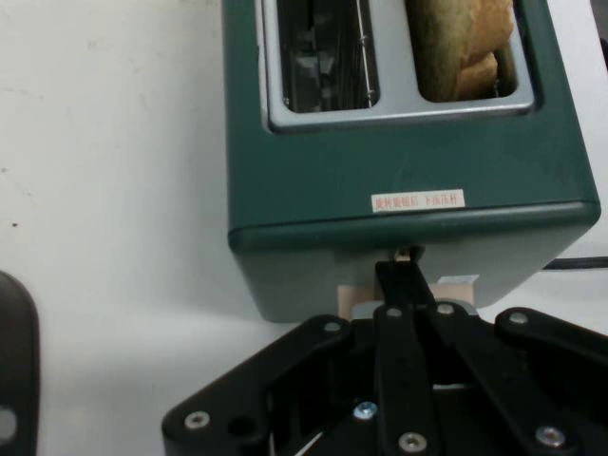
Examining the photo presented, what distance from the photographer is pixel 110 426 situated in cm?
31.8

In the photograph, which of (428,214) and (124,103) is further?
(124,103)

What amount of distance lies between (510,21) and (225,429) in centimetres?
16.7

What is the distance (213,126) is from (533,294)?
22.6 centimetres

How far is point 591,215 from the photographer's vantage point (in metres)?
0.189

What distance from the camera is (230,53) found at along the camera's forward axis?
211mm

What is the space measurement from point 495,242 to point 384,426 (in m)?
0.117

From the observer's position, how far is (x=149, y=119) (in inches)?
15.12

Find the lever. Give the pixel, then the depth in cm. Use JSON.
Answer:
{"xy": [403, 255], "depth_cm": 19.9}

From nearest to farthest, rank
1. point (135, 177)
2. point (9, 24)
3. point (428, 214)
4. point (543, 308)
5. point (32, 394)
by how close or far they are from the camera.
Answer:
point (428, 214) → point (32, 394) → point (543, 308) → point (135, 177) → point (9, 24)

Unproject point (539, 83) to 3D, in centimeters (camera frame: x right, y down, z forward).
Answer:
(8.2, -5.0, 20.2)

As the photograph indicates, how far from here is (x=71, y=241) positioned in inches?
13.99

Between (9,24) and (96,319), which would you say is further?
(9,24)

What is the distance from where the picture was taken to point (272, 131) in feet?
0.656

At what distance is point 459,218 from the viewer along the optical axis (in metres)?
0.186

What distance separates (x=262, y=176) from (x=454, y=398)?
3.99 inches

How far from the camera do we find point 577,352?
0.132 m

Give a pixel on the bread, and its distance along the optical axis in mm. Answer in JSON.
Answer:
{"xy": [465, 47], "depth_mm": 205}

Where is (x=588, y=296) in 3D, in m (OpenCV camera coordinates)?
(0.166, 0.041, 0.339)
